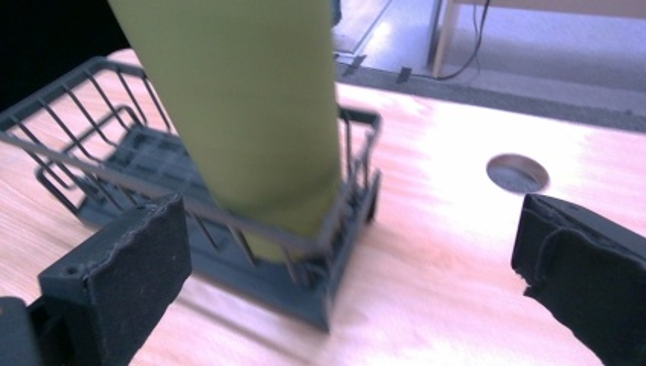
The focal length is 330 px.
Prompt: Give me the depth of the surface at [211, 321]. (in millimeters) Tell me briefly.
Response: Relative to the camera, the surface at [211, 321] sits at a depth of 219 mm.

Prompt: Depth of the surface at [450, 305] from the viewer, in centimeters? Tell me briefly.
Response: Along the camera's viewing axis, the surface at [450, 305] is 21.4 cm out.

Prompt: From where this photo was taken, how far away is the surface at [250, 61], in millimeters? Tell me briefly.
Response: From the viewpoint of this photo, the surface at [250, 61] is 104 mm away.

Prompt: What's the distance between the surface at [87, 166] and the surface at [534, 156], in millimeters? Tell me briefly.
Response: Measured point to point, the surface at [87, 166] and the surface at [534, 156] are 336 mm apart.

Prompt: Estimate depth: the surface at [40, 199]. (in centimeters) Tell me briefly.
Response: Measured from the camera, the surface at [40, 199] is 30.4 cm away.

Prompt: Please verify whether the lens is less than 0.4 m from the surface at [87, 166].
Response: yes

